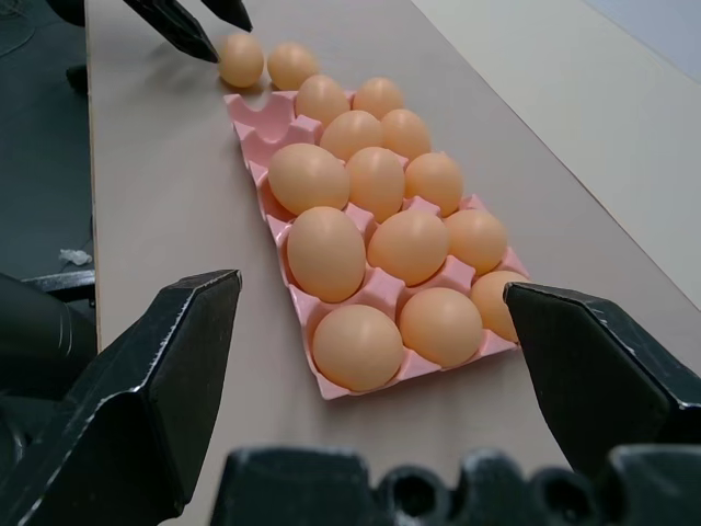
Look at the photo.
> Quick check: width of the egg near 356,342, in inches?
1.6
